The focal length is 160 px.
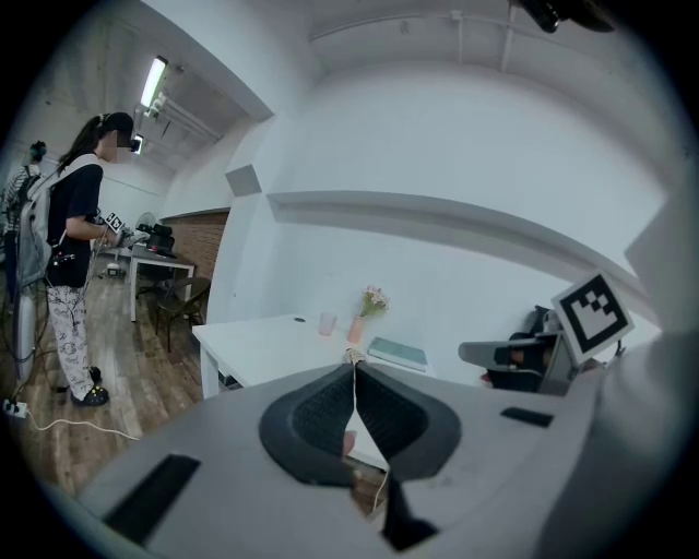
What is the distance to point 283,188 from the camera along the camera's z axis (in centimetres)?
94.7

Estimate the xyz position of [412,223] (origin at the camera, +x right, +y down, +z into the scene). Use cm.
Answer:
(32.2, -29.0, 80.0)

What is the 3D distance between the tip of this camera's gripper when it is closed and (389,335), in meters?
0.746

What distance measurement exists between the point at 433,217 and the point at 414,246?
7.14 inches

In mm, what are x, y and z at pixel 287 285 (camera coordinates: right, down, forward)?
(-411, 42, 1045)

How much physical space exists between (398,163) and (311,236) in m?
0.648

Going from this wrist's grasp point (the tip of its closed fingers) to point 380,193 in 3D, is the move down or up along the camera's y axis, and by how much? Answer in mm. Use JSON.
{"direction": "up", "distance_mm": 464}

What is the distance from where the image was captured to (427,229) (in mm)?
769

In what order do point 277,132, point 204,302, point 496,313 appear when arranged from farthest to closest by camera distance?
point 204,302 → point 277,132 → point 496,313

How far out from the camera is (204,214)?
1.722m

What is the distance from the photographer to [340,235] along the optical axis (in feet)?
3.086

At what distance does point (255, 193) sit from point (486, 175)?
1396 millimetres

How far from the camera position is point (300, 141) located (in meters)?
0.964

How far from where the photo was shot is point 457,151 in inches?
23.59

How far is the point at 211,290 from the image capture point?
1110 millimetres

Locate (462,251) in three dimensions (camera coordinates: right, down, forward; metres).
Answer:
(0.543, -0.133, 0.702)

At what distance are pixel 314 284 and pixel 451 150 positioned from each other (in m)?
1.043

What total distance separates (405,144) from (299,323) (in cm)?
108.9

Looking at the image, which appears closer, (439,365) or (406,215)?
(439,365)

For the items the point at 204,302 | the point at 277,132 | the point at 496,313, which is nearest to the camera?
the point at 496,313

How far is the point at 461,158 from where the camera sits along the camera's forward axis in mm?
591

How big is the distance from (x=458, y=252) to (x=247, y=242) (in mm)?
1244

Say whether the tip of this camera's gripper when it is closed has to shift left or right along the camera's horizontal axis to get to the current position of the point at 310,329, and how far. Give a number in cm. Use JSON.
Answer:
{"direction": "left", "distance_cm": 20.2}

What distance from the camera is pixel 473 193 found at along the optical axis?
566 mm

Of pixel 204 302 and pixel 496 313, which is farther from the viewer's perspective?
pixel 204 302

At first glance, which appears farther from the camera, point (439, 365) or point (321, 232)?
point (321, 232)

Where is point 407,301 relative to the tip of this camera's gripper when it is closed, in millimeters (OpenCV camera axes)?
(275, 58, 667)
